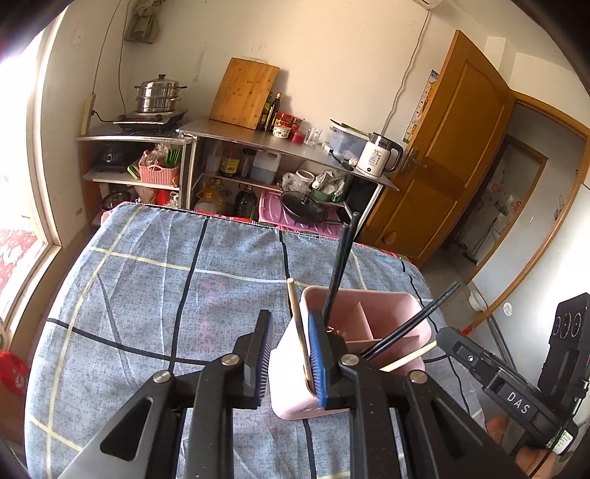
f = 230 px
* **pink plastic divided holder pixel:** <402, 306>
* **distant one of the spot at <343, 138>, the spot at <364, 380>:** spot at <343, 138>
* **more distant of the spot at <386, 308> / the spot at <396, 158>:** spot at <396, 158>
